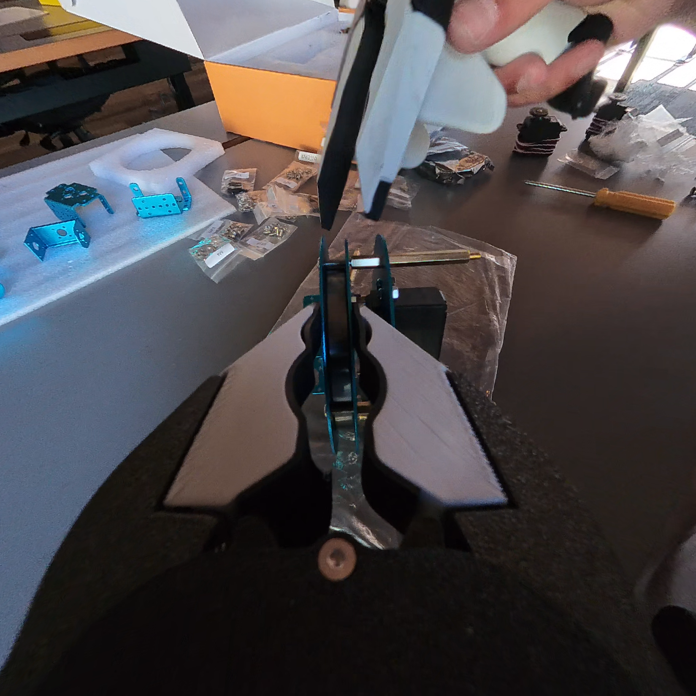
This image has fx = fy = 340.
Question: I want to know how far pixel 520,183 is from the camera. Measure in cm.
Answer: 39.5 centimeters

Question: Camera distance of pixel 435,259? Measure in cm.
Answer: 16.1 centimeters

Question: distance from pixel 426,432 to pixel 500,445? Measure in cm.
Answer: 1.6 centimeters

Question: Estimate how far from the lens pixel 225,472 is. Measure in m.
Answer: 0.069 meters

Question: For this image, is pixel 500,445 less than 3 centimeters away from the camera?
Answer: No

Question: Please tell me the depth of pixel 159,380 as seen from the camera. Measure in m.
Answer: 0.253 meters

